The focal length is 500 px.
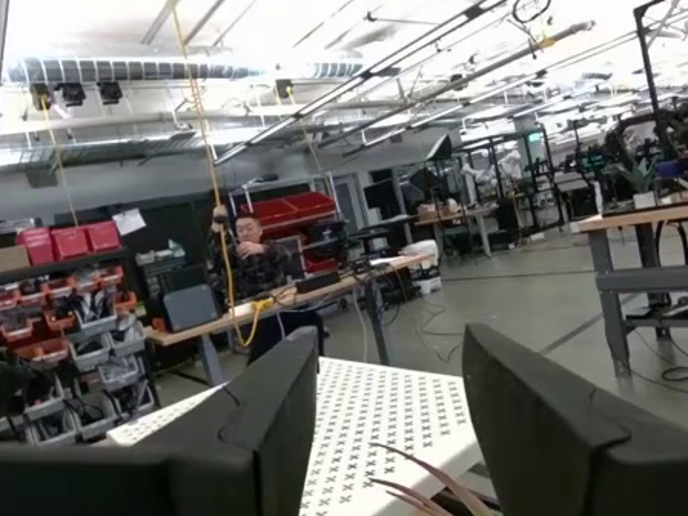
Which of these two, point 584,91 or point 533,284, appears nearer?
point 533,284

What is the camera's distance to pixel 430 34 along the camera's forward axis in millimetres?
4846

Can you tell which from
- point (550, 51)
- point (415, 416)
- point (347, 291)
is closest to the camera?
point (415, 416)

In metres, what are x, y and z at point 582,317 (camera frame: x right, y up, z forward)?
(1.701, -0.422, 3.547)

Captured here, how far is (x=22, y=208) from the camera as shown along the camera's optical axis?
4467 millimetres

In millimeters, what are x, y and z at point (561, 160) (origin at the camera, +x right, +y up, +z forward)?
(2395, 1075, 5496)

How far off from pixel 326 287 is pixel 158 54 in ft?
8.127

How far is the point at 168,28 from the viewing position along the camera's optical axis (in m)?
3.849

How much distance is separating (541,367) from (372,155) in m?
5.546

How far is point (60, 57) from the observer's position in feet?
11.386

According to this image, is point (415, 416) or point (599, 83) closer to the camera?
point (415, 416)

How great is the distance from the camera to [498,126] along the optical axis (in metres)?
5.620

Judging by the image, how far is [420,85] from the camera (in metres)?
5.390

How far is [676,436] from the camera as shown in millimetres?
61

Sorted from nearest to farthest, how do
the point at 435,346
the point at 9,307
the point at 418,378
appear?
the point at 418,378 → the point at 9,307 → the point at 435,346

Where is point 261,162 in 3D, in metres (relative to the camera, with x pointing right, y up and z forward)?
(-0.878, 1.023, 5.304)

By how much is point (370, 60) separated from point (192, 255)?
266.7 cm

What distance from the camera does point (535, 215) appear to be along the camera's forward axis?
5656 mm

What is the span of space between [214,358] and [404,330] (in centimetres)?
208.9

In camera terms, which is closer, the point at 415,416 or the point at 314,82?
the point at 415,416

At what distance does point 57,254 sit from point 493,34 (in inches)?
183.13

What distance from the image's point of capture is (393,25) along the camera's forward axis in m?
4.768

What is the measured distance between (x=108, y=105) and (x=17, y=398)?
4.320 m
